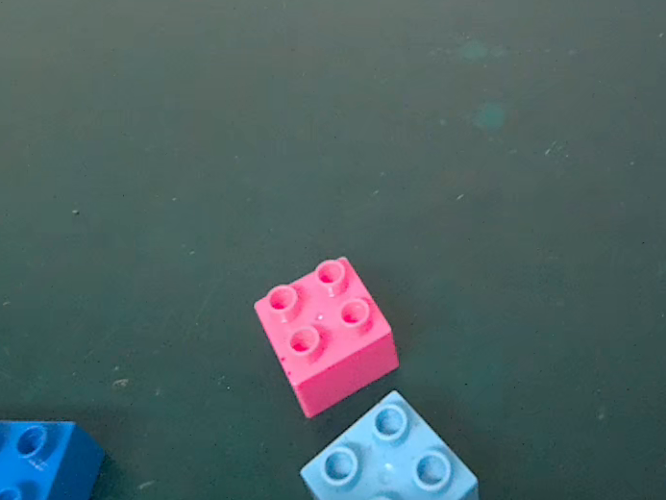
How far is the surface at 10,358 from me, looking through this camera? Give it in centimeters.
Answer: 23.0 cm
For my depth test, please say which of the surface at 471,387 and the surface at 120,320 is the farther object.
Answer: the surface at 120,320
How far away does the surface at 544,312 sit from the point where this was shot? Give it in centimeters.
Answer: 20.9 cm
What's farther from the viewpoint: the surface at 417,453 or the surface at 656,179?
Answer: the surface at 656,179
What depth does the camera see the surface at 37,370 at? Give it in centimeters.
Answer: 22.5 cm
